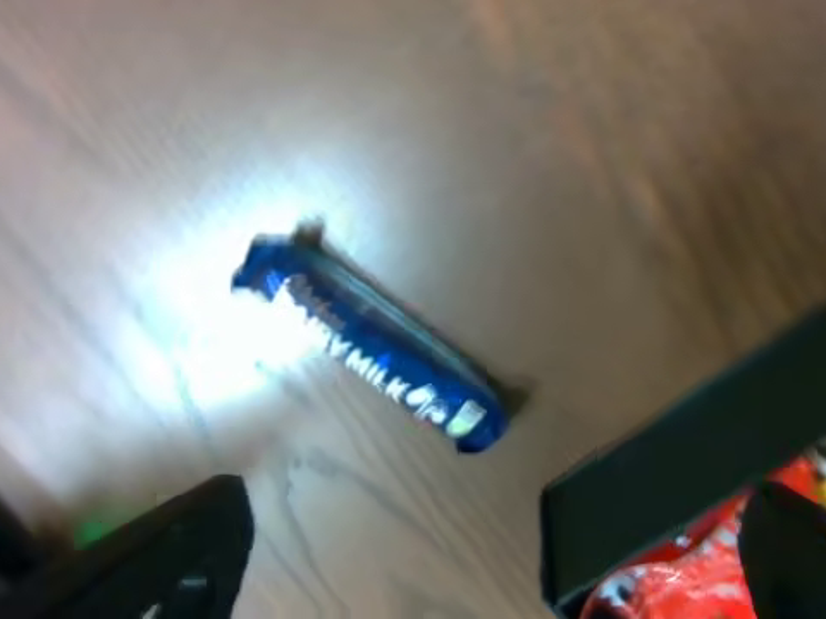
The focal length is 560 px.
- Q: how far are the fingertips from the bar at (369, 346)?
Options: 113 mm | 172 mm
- 172 mm
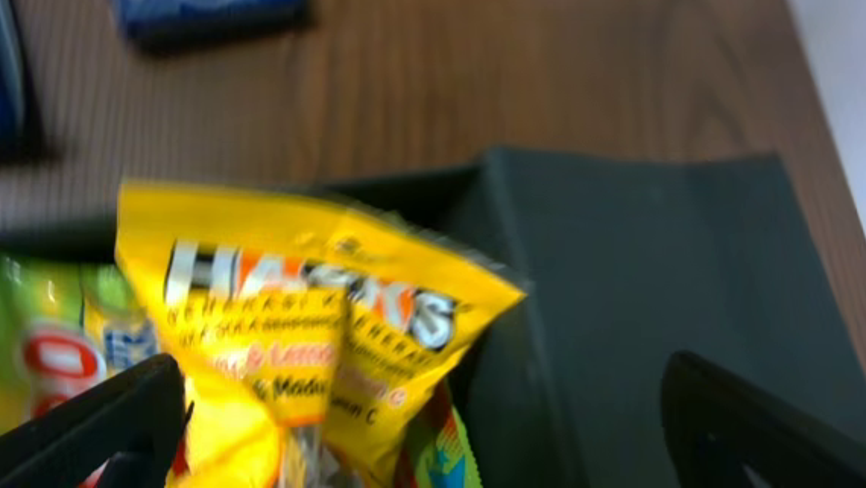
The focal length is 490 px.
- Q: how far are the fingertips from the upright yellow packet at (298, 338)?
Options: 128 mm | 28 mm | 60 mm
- 60 mm
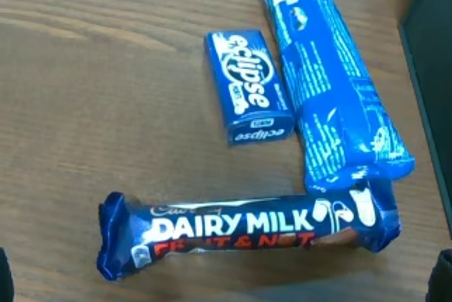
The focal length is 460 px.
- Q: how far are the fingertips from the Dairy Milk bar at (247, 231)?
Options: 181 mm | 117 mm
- 117 mm
